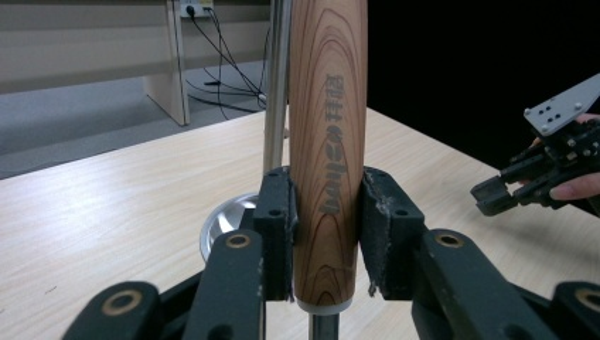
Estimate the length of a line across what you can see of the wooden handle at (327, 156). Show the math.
Physical span ≈ 2.2 cm
Edges: (290, 156), (362, 157)
Apparent span = √((362 − 290)² + (157 − 156)²) = 72 px
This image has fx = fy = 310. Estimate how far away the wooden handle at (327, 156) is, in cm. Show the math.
Distance = focal length × physical span ÷ apparent span = 310 × 2.2 ÷ 72 = 9.5 cm
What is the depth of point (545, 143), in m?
0.362
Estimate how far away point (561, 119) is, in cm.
34.5
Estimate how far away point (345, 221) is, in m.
0.095
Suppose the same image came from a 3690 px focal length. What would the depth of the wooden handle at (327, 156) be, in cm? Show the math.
Distance = focal length × physical span ÷ apparent span = 3690 × 2.2 ÷ 72 = 112.8 cm
